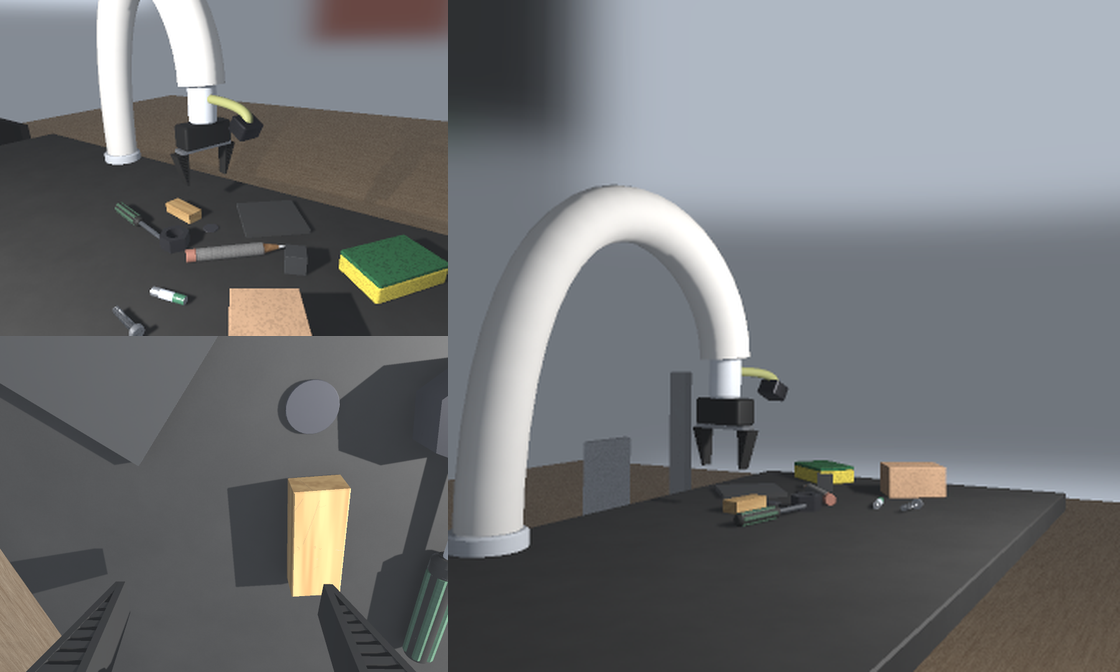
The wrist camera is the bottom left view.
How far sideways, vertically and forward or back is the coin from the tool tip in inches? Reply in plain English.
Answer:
Your fingertips get to the coin if you move the hand 1.5 in right, 2.5 in up and 2.1 in forward.
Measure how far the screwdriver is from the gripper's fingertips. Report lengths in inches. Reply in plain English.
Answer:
The screwdriver lies roughly 5.2 in from the fingertips.
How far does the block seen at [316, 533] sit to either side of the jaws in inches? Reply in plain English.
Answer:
The lateral move that lines the hand up with the block seen at [316, 533] is 1.8 in right.
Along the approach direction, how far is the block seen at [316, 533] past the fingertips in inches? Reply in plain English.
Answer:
The along-axis distance from the fingertips to the block seen at [316, 533] works out to 1.5 in.
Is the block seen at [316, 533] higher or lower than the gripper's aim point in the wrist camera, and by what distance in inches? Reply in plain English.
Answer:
Aligning the fingers with the block seen at [316, 533], as seen in the wrist camera, takes a vertical move of 0.2 in up.
